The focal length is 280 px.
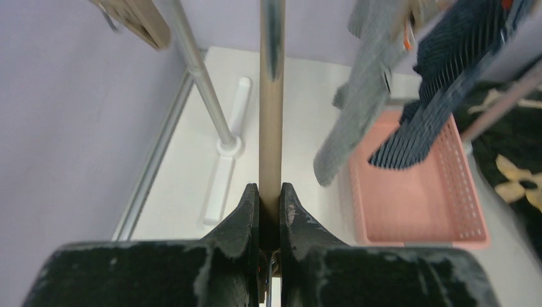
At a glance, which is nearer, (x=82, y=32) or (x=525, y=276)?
(x=82, y=32)

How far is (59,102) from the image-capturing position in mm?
419

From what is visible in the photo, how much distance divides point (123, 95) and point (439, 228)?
68.0 cm

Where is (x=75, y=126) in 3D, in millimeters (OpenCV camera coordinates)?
(-333, -47, 456)

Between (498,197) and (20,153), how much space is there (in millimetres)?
831

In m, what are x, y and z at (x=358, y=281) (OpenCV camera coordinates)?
(0.010, 0.015, 0.032)

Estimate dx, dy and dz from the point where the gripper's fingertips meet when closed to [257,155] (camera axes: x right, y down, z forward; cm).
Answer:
(-3.8, -1.6, 46.7)

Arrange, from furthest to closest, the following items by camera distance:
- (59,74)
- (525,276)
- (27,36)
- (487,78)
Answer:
(487,78)
(525,276)
(59,74)
(27,36)

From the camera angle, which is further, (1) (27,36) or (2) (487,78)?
(2) (487,78)

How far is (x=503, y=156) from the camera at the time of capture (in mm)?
513

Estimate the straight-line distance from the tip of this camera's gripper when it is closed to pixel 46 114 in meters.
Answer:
0.427

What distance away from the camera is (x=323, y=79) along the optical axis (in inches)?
27.39

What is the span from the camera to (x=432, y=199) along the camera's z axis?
559 millimetres

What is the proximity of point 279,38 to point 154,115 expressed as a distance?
0.643 m

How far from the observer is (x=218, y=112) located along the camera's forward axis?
481 mm

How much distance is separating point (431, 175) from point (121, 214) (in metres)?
0.674

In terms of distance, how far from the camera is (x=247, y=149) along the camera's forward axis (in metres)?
0.622

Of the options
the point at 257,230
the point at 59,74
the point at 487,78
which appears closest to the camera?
the point at 257,230

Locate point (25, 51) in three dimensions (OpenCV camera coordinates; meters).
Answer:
(-0.329, -0.135, 0.360)

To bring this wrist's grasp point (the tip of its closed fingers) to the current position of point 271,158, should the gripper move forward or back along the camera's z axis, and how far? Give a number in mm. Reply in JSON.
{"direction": "back", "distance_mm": 32}

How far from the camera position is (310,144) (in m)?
0.621

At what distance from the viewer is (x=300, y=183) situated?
0.584 metres

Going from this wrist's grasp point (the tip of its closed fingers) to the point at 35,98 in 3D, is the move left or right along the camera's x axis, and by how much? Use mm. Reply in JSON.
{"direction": "left", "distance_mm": 335}

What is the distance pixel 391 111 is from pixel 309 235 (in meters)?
0.580

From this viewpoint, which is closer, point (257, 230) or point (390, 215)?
point (257, 230)

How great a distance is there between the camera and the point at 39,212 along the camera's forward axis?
1.371 ft

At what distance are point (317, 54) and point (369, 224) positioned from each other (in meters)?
0.431
